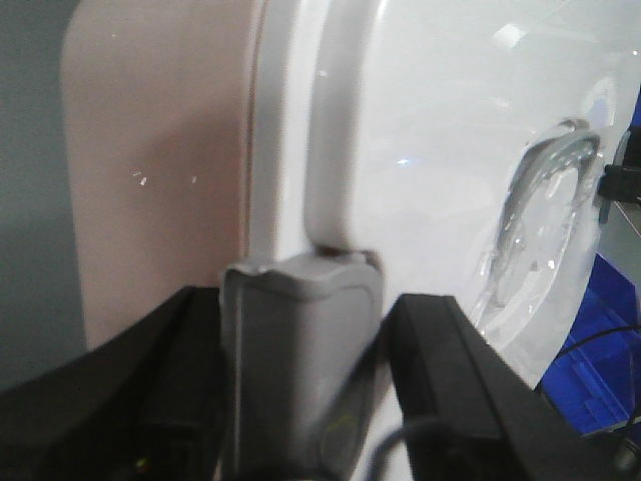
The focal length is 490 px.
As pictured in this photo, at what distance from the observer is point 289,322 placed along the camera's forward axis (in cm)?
9.0

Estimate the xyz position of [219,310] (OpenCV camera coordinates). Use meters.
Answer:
(-0.018, 0.019, 0.101)

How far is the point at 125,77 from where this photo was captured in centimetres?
10.6

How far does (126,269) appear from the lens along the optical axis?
0.13m

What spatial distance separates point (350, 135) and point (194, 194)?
0.04 metres

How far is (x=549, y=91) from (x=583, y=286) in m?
0.26

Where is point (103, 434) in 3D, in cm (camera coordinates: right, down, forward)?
(-2.8, 2.9, 6.8)

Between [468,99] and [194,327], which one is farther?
[468,99]

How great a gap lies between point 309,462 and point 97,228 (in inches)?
3.07

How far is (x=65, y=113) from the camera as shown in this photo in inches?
4.86

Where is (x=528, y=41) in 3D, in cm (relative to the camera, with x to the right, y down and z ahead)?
(6.6, -5.3, 14.8)

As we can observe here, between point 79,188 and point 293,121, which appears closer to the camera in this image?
point 293,121

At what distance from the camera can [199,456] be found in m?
0.08

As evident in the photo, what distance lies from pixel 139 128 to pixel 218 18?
1.23 inches

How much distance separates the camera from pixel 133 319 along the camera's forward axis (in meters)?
0.14

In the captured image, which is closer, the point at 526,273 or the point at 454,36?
the point at 454,36

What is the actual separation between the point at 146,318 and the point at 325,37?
63 millimetres

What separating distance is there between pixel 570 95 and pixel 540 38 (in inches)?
2.15

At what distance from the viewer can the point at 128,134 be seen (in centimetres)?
11.1

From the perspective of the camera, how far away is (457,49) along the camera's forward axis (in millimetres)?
116

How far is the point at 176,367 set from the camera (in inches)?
3.40

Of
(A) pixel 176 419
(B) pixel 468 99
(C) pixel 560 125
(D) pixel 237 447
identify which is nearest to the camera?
(A) pixel 176 419

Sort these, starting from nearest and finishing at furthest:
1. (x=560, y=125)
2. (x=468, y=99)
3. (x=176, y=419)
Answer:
(x=176, y=419)
(x=468, y=99)
(x=560, y=125)
